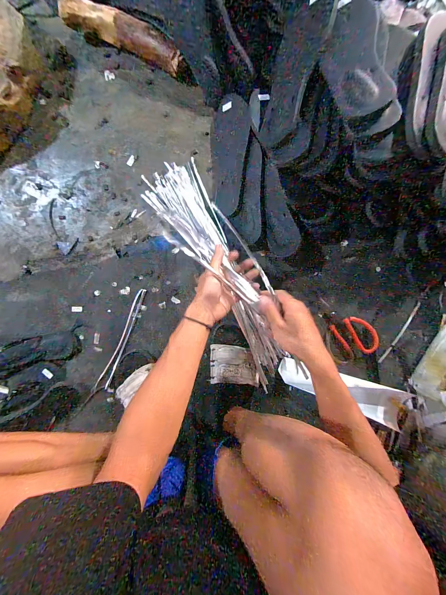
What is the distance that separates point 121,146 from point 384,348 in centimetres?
77.9

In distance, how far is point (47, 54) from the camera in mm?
524

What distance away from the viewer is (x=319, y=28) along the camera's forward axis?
0.406 meters

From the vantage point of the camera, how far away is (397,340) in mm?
559

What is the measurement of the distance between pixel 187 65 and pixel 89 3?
0.772 ft

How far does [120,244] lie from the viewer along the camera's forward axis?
0.579 metres

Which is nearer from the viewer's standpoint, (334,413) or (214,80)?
(334,413)

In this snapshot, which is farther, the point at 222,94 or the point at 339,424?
the point at 222,94

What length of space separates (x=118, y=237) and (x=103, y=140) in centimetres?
22.9

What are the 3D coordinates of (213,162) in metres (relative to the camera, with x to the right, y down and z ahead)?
(-0.021, -0.312, 0.558)

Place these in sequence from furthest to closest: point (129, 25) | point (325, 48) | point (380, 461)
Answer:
point (129, 25) > point (325, 48) > point (380, 461)

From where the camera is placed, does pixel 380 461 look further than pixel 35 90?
No

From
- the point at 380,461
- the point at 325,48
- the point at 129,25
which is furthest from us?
the point at 129,25

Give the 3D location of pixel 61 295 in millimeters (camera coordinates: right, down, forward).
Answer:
(-384, -5, 571)

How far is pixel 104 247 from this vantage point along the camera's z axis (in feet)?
1.907

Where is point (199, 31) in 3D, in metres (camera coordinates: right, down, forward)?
(-0.050, -0.556, 0.502)

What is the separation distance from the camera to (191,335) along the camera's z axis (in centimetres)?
37.8

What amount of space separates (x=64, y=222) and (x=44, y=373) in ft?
1.149

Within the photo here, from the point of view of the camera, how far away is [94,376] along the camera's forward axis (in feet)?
1.806

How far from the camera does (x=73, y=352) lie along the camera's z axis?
0.560 meters

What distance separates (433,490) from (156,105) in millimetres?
1024

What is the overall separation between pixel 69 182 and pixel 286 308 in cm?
57.7

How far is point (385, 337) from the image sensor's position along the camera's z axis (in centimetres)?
55.2
